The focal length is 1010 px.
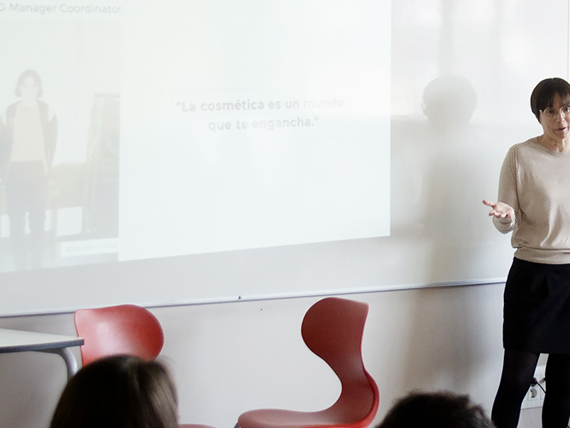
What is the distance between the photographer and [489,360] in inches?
161

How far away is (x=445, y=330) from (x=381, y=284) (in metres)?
0.36

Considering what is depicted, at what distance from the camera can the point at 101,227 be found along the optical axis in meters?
3.46

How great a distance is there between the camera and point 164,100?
138 inches

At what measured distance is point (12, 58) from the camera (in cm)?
335

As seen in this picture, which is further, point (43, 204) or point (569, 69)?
point (569, 69)

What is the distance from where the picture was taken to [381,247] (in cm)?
384

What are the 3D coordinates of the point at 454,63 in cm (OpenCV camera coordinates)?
(67, -59, 396)

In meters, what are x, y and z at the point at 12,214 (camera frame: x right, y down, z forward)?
(-0.89, 0.00, 3.36)

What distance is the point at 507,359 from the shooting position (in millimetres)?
3808

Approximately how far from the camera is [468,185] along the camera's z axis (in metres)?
4.00

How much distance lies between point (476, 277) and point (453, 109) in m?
0.68

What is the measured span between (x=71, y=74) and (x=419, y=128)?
133 centimetres

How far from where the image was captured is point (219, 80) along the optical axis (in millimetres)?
3579

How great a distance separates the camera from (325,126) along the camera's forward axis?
3.74 meters

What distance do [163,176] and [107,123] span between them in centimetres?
26

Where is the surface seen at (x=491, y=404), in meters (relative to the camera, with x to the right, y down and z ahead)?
(0.85, 0.78, 4.07)

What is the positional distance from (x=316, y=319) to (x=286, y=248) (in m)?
0.30

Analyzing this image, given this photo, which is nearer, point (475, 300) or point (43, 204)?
point (43, 204)

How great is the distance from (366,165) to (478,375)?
100 cm

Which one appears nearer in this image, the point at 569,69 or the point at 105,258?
the point at 105,258
